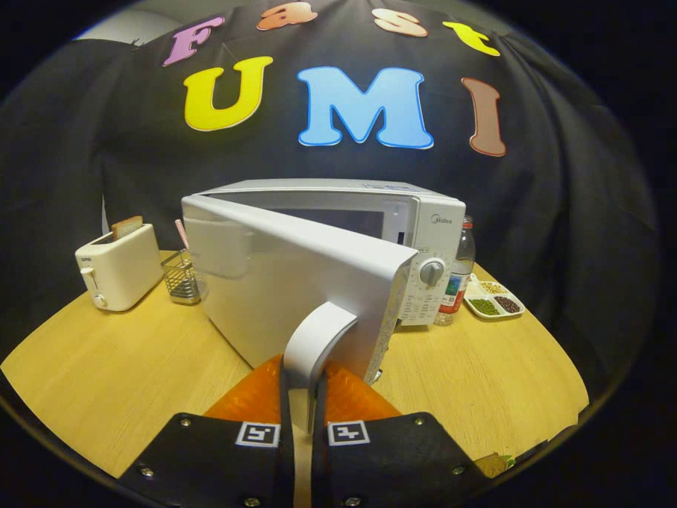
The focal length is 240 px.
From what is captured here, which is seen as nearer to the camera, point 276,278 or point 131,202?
point 276,278

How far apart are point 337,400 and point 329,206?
0.28 m

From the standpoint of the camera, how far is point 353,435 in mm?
61

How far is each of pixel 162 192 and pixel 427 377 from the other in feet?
3.09

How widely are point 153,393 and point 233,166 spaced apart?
0.68 meters

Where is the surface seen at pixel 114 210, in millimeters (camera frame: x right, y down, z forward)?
(-912, -226, 679)

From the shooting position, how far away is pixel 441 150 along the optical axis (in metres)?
0.58

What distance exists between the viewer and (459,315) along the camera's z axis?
0.43m

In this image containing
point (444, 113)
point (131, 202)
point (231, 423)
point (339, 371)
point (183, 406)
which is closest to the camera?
point (231, 423)

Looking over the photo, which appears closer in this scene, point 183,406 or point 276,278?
point 276,278

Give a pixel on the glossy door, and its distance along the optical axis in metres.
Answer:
(282, 283), 0.160 metres

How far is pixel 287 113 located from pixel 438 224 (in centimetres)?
55.2

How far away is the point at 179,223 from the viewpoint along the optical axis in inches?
19.87

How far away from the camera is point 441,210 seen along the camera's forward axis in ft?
0.98

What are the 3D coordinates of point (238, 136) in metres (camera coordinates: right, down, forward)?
(-0.280, -0.403, 0.600)

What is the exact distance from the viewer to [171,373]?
24.9cm

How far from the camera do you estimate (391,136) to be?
572 mm

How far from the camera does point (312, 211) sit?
0.33 meters
